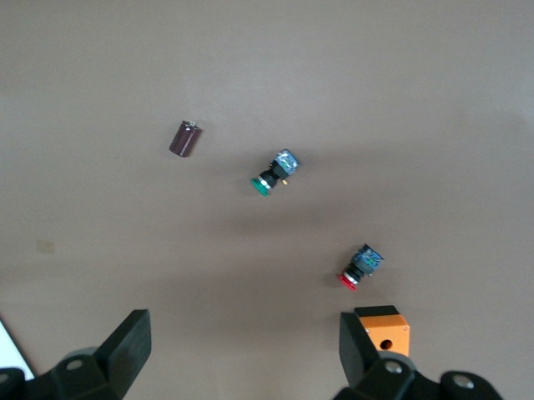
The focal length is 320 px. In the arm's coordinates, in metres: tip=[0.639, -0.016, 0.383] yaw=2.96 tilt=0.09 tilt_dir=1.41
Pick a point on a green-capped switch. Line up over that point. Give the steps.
Green-capped switch: pixel (275, 173)
Where the gripper would land: (259, 193)
Gap right in the picture ≈ 0.027 m
Gap up in the picture ≈ 0.030 m
Picture right, in the arm's axes = (cos(yaw), sin(yaw)) = (cos(2.96), sin(2.96)) = (-0.984, 0.181)
Picture up, in the arm's axes = (-sin(yaw), cos(yaw)) = (-0.181, -0.984)
Move = gap right × picture right + gap up × picture up = 0.027 × (-0.984, 0.181) + 0.030 × (-0.181, -0.984) = (-0.032, -0.025) m
Goal = tip + move = (0.639, -0.016) + (-0.032, -0.025) = (0.607, -0.041) m
Length of the move = √((-0.032)² + (-0.025)²) = 0.041 m
Lined up to begin with (within 0.02 m)? 0.041 ≥ 0.02, so no
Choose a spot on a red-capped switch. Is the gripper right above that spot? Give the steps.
Red-capped switch: pixel (360, 267)
Where the gripper would land: (259, 193)
Gap right in the picture ≈ 0.169 m
Gap up in the picture ≈ -0.133 m
Picture right, in the arm's axes = (cos(yaw), sin(yaw)) = (cos(2.96), sin(2.96)) = (-0.984, 0.181)
Picture up, in the arm's axes = (-sin(yaw), cos(yaw)) = (-0.181, -0.984)
Move = gap right × picture right + gap up × picture up = 0.169 × (-0.984, 0.181) + (-0.133) × (-0.181, -0.984) = (-0.142, 0.161) m
Goal = tip + move = (0.639, -0.016) + (-0.142, 0.161) = (0.497, 0.145) m
Length of the move = √((-0.142)² + 0.161²) = 0.215 m
Lined up (within 0.02 m)? 0.215 ≥ 0.02, so no
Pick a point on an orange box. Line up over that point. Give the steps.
Orange box: pixel (382, 328)
Where the gripper would land: (259, 193)
Gap right in the picture ≈ 0.201 m
Gap up in the picture ≈ -0.227 m
Picture right, in the arm's axes = (cos(yaw), sin(yaw)) = (cos(2.96), sin(2.96)) = (-0.984, 0.181)
Picture up, in the arm's axes = (-sin(yaw), cos(yaw)) = (-0.181, -0.984)
Move = gap right × picture right + gap up × picture up = 0.201 × (-0.984, 0.181) + (-0.227) × (-0.181, -0.984) = (-0.157, 0.260) m
Goal = tip + move = (0.639, -0.016) + (-0.157, 0.260) = (0.482, 0.244) m
Length of the move = √((-0.157)² + 0.260²) = 0.304 m
Lined up to begin with (within 0.02 m)? 0.304 ≥ 0.02, so no
